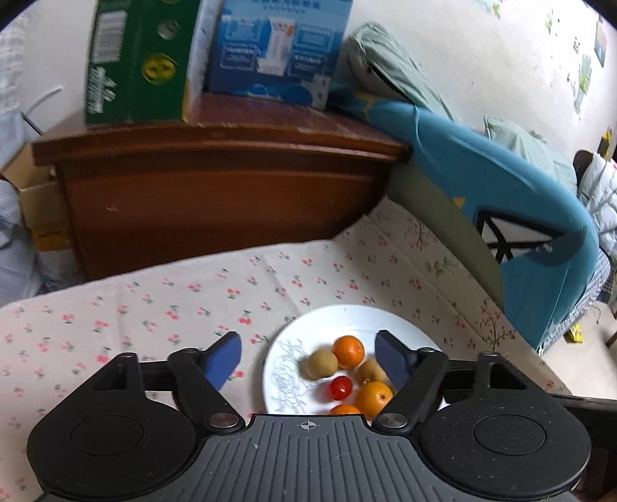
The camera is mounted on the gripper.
Find the distance between point (348, 367) and the camera.

approx. 26.1 centimetres

depth from camera for point (266, 383)

approx. 23.1 centimetres

Farther one, point (332, 392) or point (300, 155)?

point (300, 155)

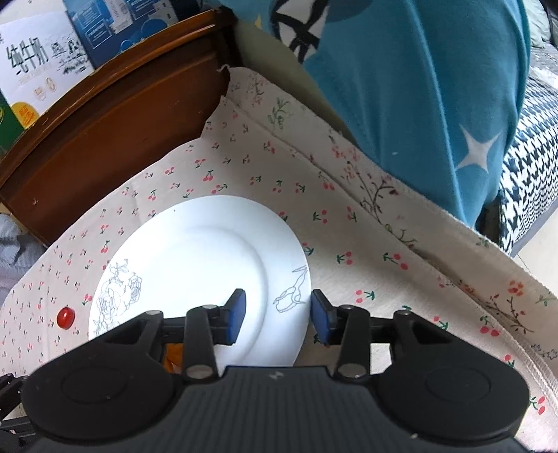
Find the distance between point (142, 100) and the camera.

approx. 27.7 centimetres

depth from camera for point (309, 38)

approx. 11.5 centimetres

Farther one, point (115, 136) or point (189, 267)?

point (115, 136)

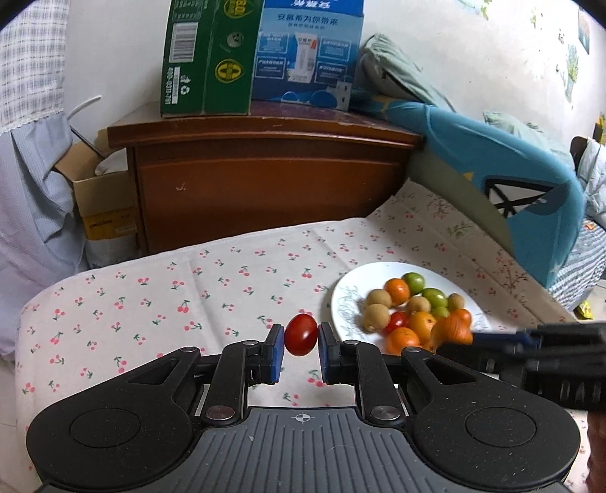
Find the distance between point (378, 53) and the camera.

approx. 43.1 centimetres

depth from camera for point (99, 84)

approx. 48.3 centimetres

Farther one, point (244, 194) or point (166, 284)?

point (244, 194)

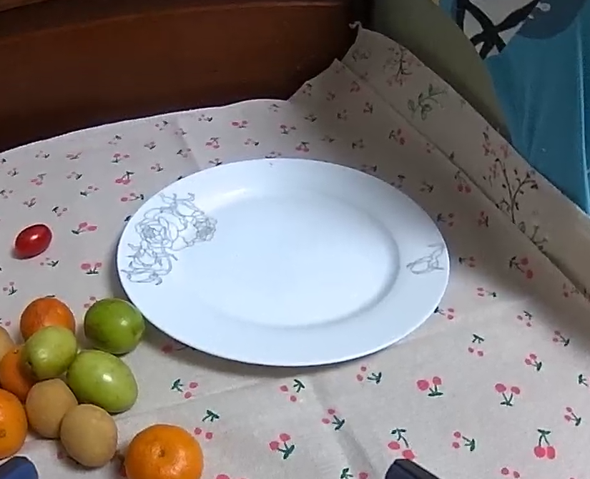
Find the distance between point (122, 277) and the camera.

approx. 30.0 centimetres

depth from camera for point (105, 234)

approx. 35.7 centimetres

Farther one, point (289, 91) or point (202, 311)?

point (289, 91)

